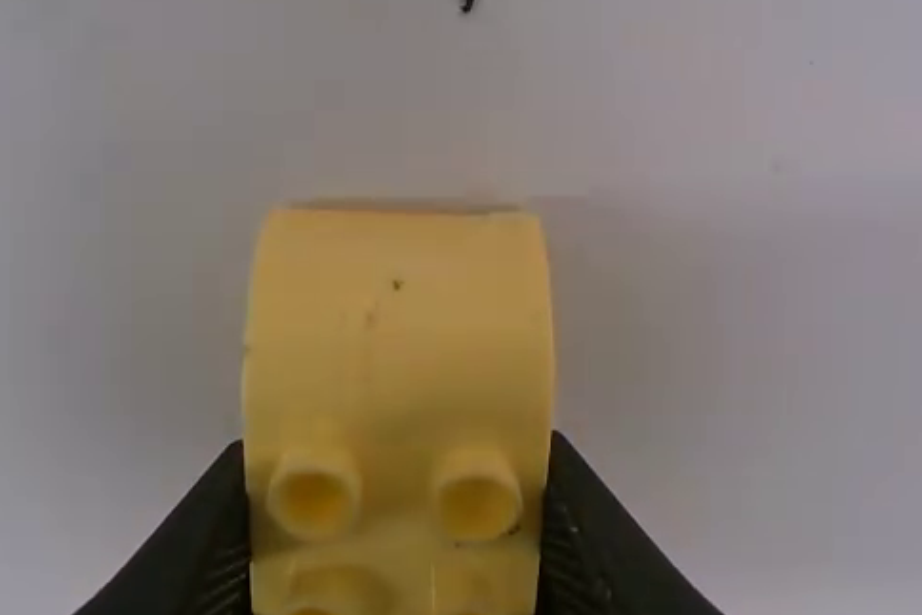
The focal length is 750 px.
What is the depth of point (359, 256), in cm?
8.1
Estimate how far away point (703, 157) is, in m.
0.093
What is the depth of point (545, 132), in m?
0.091
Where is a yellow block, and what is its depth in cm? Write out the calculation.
Location: (399, 339)
Opposite edges: (244, 434), (549, 434)
Apparent span = 549 − 244 = 305 px
Real span ≈ 3.1 cm
Depth = focal length × real span / apparent span = 750 × 3.1 / 305 = 7.6 cm
